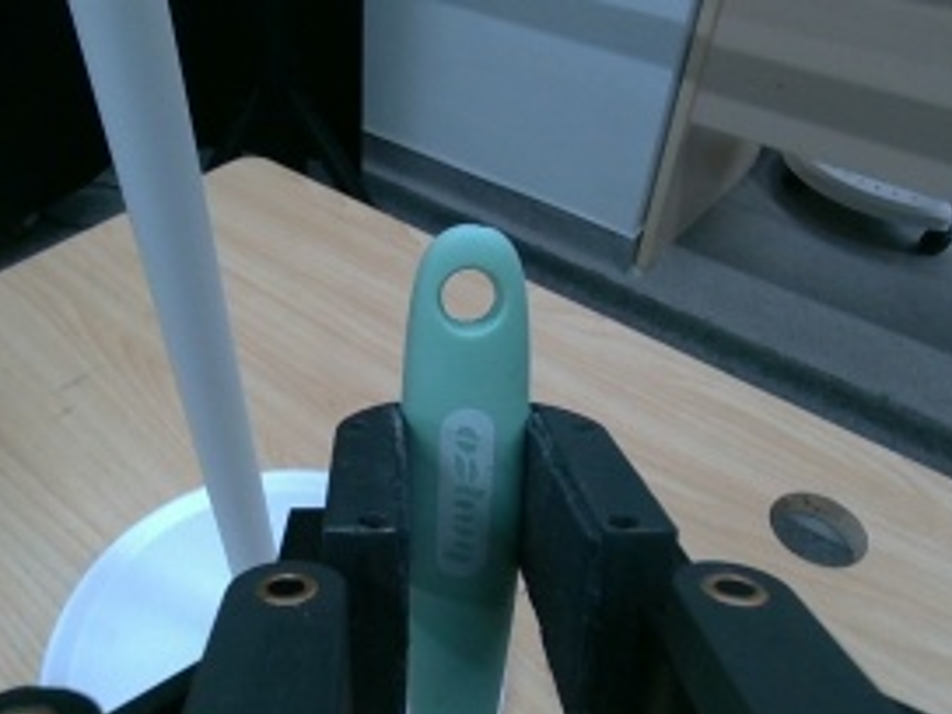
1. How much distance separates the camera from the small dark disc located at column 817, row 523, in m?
0.408 m
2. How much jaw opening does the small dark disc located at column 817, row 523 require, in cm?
4.7 cm
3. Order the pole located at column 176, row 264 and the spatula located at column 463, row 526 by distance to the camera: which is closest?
The spatula
